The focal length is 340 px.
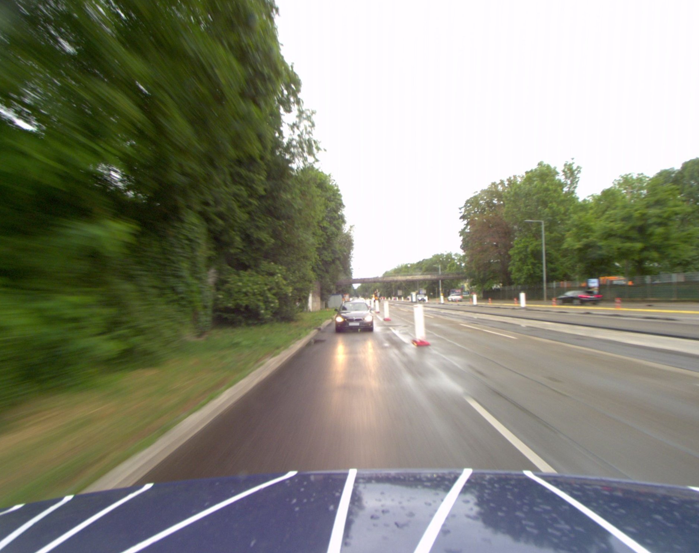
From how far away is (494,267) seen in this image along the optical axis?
65376 mm

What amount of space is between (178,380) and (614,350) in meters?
9.17

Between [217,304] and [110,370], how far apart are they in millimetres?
8198

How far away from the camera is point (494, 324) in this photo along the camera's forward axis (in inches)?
552

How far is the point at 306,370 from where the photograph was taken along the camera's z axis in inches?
313

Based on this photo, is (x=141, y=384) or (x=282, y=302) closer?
(x=141, y=384)

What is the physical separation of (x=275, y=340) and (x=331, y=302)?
43.1 m

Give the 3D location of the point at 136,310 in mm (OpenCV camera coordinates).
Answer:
(-4878, 791, 7804)

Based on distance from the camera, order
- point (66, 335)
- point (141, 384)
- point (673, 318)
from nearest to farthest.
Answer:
point (66, 335) < point (141, 384) < point (673, 318)

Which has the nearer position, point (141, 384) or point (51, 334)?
point (51, 334)

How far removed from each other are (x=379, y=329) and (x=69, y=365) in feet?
33.9

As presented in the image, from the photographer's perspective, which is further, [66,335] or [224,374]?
[224,374]

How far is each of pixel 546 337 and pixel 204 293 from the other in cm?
1104

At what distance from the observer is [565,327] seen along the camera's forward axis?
1243 centimetres

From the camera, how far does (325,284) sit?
49286mm

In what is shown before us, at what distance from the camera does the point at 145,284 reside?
813 cm

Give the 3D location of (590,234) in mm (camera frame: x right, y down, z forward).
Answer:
(27636, -4747, 39229)

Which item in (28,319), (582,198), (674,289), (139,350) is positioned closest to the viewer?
(28,319)

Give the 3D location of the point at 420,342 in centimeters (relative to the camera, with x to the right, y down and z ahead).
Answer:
(221, 206, 1044)

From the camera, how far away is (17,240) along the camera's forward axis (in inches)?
238

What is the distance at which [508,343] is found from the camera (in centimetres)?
905

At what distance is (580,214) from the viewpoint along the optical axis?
38639mm

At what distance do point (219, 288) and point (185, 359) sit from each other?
7.52 meters
